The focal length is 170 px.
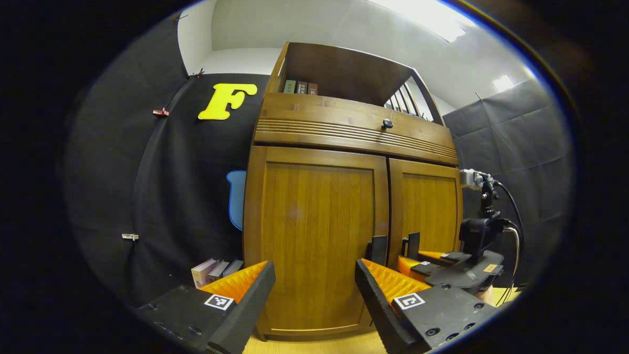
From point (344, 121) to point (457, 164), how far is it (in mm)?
382

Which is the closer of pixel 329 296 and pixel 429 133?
pixel 329 296

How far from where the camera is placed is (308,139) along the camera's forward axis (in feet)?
1.080

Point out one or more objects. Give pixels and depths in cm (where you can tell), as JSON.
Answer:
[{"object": "wooden shoe cabinet", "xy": [315, 222], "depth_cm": 30.0}, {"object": "round black knob", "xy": [386, 124], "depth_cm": 34.7}, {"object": "wooden floor", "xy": [315, 348]}]

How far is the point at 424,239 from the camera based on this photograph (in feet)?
1.037

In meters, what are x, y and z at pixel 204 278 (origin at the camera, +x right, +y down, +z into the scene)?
(-0.310, 0.318, 0.315)

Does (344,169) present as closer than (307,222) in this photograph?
No

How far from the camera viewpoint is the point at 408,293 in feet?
0.231

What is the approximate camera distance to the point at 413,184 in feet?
1.122

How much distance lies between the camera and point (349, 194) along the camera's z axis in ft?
1.053

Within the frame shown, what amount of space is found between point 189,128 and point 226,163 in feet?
1.060

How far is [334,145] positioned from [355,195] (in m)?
0.120

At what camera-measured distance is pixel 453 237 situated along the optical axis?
0.323 m

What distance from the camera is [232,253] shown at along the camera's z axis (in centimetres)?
61.3

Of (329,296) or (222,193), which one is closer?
(329,296)

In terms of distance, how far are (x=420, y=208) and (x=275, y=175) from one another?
0.329 metres

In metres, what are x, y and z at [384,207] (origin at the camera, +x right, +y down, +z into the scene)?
(0.145, 0.070, 0.321)

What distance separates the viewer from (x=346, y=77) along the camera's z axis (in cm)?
67.8
